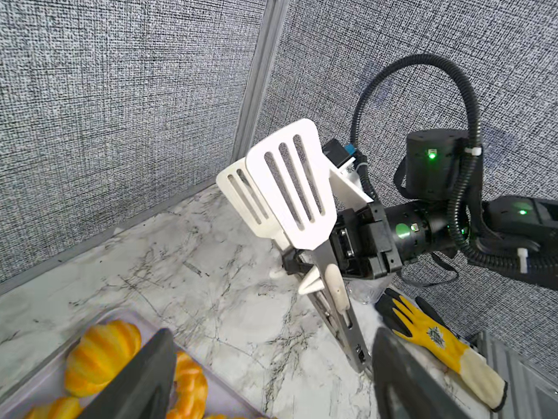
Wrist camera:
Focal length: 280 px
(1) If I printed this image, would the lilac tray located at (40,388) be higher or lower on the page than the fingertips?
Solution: In the image, the lilac tray located at (40,388) appears lower than the fingertips.
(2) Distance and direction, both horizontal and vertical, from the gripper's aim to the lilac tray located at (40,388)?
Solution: 270 millimetres to the left and 261 millimetres down should do it.
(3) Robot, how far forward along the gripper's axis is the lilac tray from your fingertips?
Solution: Approximately 127 millimetres.
